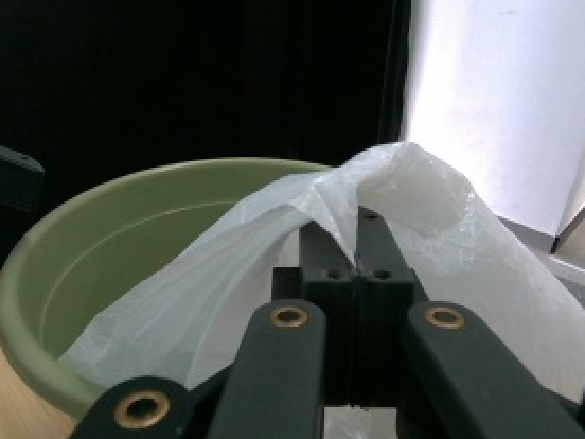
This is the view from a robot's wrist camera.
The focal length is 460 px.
Of the point at (403, 391) and the point at (22, 54), the more remote from the camera is the point at (22, 54).
The point at (11, 420) lies at roughly 36.2 centimetres from the camera.
The range from the camera to the point at (547, 104) is 159.0 centimetres.
